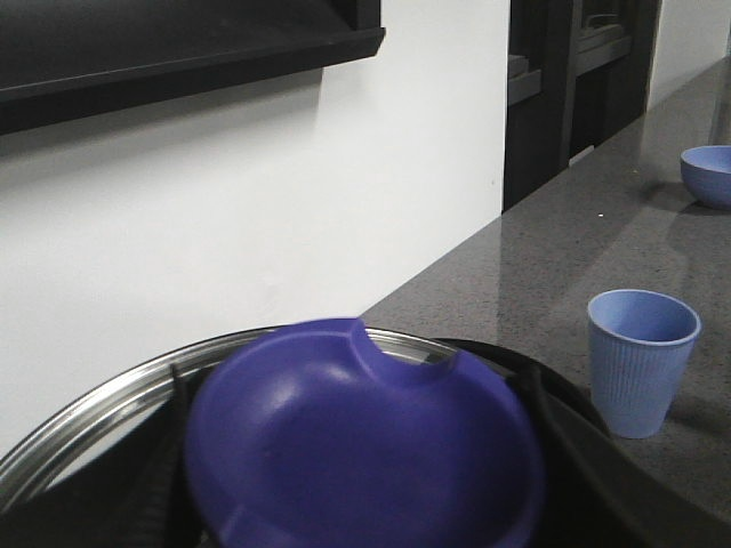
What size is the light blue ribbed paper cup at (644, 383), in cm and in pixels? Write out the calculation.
Actual span ≈ 12.2 cm
Endpoints: (644, 290), (644, 436)
Span in the image = 436 - 290 = 146 px
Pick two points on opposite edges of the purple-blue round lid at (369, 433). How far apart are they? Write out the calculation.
Actual span ≈ 5.2 cm
Endpoints: (186, 433), (533, 433)
Span in the image = 533 - 186 = 347 px
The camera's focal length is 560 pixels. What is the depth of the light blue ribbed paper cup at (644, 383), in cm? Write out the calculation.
Distance from the camera = focal length × actual span / span in the image = 560 × 12.2 / 146 = 46.8 cm
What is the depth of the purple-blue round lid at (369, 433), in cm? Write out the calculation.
Distance from the camera = focal length × actual span / span in the image = 560 × 5.2 / 347 = 8.4 cm
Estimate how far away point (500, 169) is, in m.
0.879
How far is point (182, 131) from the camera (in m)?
0.437
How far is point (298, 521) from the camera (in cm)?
7.8
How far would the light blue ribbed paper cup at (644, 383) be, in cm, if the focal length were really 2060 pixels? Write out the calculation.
Distance from the camera = focal length × actual span / span in the image = 2060 × 12.2 / 146 = 172.1 cm
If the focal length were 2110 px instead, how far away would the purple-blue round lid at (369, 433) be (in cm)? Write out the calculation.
Distance from the camera = focal length × actual span / span in the image = 2110 × 5.2 / 347 = 31.6 cm
